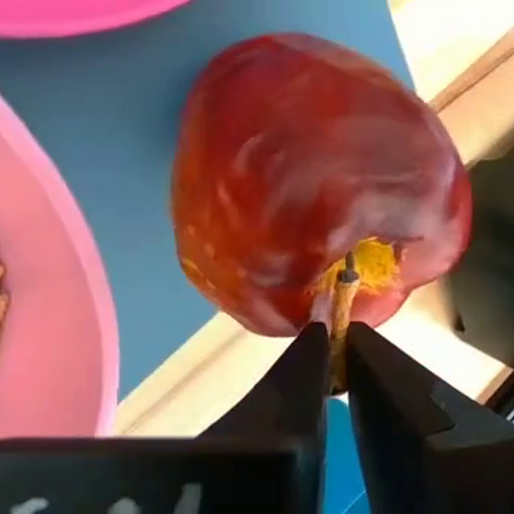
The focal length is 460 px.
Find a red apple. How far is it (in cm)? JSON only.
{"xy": [314, 187], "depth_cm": 9.6}
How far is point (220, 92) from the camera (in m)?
0.115
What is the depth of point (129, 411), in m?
0.187
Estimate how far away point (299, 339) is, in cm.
9.4
